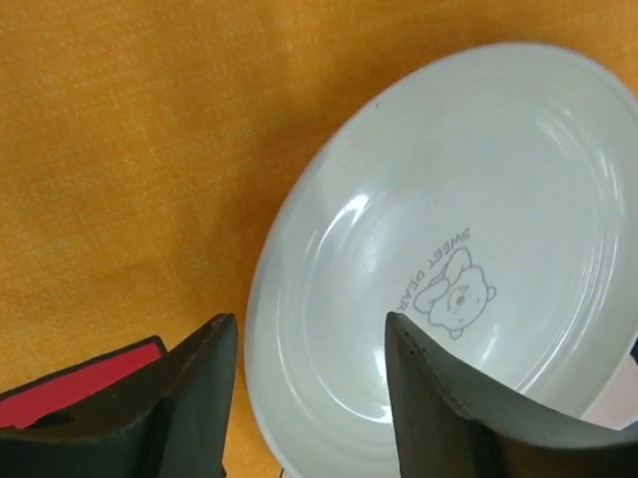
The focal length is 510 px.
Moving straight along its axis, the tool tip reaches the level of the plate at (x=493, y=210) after 7 cm.
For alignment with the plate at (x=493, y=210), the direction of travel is right.
